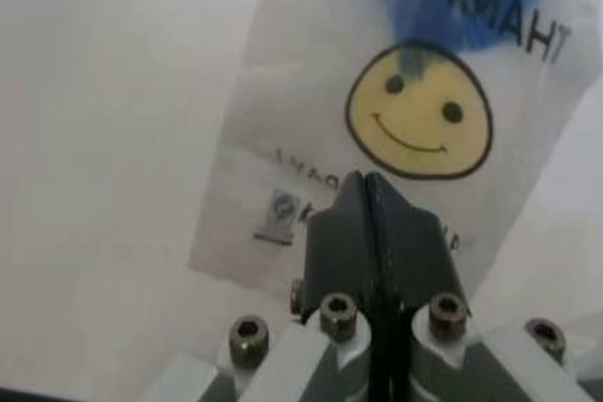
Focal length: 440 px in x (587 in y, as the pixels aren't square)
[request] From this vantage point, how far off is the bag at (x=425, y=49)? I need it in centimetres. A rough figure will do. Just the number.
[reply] 32
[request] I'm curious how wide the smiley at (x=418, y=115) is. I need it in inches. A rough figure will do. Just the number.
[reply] 5
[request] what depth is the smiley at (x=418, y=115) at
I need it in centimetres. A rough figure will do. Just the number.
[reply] 35
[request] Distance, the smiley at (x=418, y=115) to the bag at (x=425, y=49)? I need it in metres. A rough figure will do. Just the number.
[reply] 0.04
